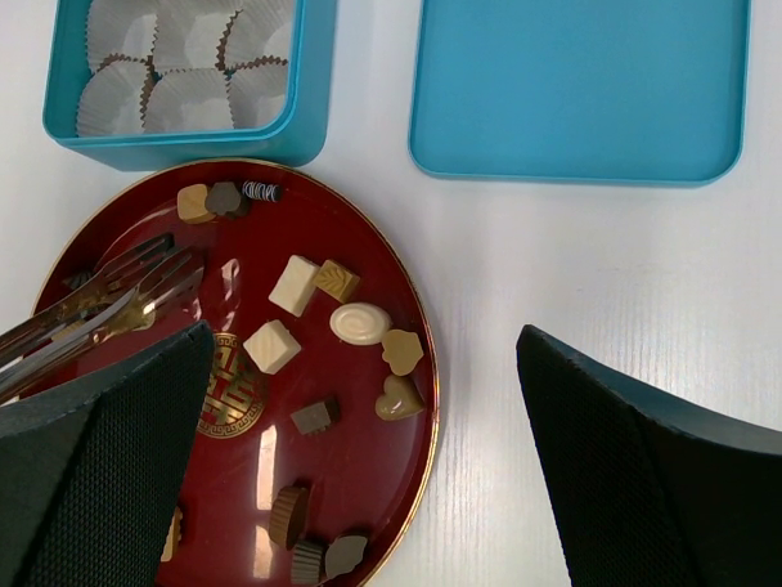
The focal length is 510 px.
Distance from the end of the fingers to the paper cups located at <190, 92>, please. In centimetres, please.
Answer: 29.0 centimetres.
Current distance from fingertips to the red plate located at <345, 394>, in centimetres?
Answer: 17.8 centimetres.
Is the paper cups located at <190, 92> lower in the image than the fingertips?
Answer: No.
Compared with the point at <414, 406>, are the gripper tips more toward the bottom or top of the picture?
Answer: Top.
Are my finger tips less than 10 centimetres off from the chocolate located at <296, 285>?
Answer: No.
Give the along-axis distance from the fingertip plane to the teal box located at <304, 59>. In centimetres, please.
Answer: 21.5 centimetres.
